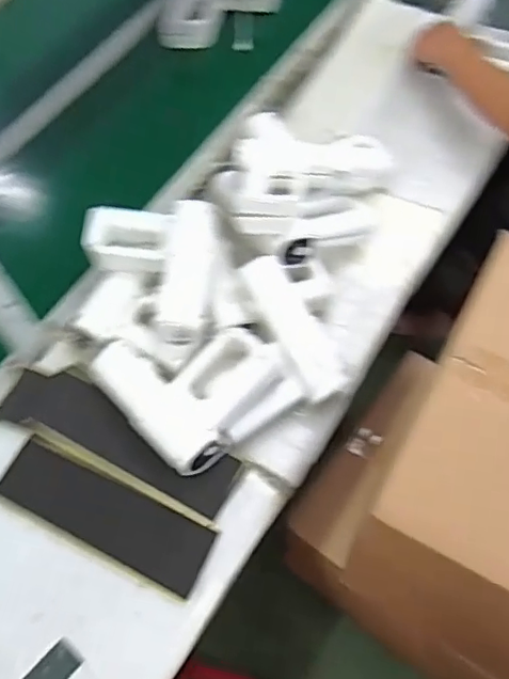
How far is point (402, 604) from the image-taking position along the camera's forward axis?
1512 millimetres

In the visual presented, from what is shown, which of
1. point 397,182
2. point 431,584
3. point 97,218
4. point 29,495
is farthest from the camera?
point 431,584

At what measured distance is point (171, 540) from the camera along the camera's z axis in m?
0.80

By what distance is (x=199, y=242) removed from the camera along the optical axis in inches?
34.86

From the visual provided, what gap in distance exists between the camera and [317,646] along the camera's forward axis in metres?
1.51

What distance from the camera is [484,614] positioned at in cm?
141.2

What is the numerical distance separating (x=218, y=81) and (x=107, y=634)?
1.08m

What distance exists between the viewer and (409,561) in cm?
151.9

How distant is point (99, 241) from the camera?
3.135 feet

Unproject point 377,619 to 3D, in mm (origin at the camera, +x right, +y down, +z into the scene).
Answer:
(304, 694, 1529)

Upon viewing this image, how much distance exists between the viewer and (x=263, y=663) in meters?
1.47

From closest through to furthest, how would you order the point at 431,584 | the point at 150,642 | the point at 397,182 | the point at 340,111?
the point at 150,642
the point at 397,182
the point at 340,111
the point at 431,584

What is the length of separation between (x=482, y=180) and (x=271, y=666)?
1180 millimetres

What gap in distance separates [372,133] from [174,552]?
0.79 metres

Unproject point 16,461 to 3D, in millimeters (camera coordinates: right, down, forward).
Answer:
(-324, 167, 840)

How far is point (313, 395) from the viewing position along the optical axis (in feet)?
2.77

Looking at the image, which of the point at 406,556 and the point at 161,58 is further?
the point at 406,556

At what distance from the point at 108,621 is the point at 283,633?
86.4cm

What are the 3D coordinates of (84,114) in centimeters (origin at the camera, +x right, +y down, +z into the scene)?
(-35.3, -46.7, 129.1)

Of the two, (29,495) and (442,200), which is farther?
(442,200)

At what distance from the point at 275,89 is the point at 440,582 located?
1.18 metres

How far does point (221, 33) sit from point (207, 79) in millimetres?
93

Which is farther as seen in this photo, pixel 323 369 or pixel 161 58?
pixel 161 58
